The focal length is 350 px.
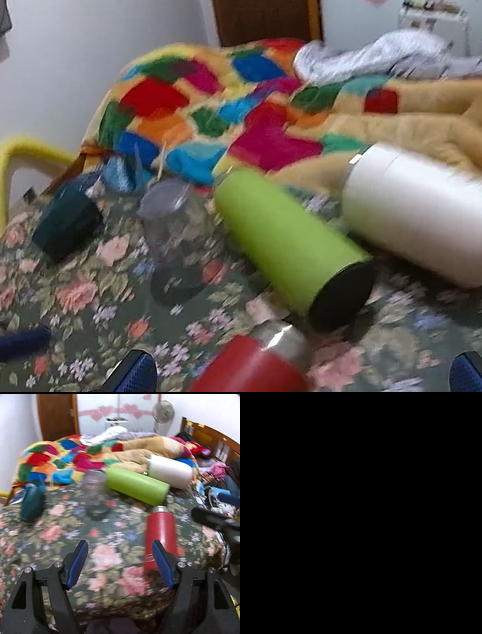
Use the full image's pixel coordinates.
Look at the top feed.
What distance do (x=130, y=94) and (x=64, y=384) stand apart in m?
0.724

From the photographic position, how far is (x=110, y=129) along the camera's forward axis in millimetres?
829

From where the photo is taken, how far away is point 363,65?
33.04 inches

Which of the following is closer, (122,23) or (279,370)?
(279,370)

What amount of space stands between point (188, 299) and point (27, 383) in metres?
0.199

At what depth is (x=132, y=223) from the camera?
16.67 inches

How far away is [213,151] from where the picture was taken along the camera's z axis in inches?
27.13

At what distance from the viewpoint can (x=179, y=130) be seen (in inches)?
29.98

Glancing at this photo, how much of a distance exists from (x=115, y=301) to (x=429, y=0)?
6.512 feet

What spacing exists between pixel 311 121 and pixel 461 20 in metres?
1.290

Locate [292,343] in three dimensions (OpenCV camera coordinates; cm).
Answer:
(2.9, 8.8, 19.6)

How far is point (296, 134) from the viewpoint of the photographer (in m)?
0.681

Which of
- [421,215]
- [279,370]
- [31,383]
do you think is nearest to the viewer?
[279,370]

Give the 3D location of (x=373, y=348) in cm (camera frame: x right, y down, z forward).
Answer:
(9.6, 11.0, 22.5)

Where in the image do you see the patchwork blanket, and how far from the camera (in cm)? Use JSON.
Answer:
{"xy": [254, 109], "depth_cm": 77.7}

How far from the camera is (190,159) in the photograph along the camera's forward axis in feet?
2.217

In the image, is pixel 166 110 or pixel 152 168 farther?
pixel 166 110

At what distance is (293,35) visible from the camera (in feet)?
8.471
